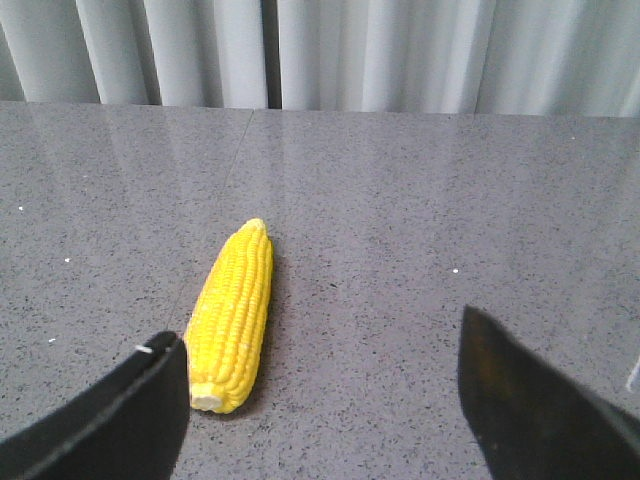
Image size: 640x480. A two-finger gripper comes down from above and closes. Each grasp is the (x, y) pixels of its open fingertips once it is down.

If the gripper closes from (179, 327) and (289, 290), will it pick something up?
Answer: Yes

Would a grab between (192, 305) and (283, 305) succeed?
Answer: Yes

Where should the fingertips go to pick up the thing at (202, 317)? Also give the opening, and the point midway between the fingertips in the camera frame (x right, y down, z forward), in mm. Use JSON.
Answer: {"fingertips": [[194, 301], [284, 303]], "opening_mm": 67, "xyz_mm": [-58, 55, 368]}

